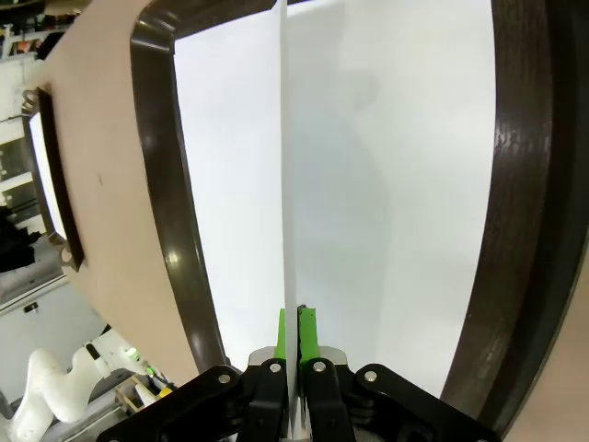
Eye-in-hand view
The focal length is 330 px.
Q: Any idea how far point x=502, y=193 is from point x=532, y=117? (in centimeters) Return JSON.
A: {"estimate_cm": 3.5}
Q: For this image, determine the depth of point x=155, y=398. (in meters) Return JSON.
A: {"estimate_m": 1.120}
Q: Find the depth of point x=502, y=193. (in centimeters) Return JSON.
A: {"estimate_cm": 11.8}
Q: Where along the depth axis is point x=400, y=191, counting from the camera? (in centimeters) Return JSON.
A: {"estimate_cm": 14.9}
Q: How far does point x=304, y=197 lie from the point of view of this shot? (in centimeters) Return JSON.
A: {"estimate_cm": 18.6}
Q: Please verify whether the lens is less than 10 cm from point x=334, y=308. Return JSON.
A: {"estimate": false}
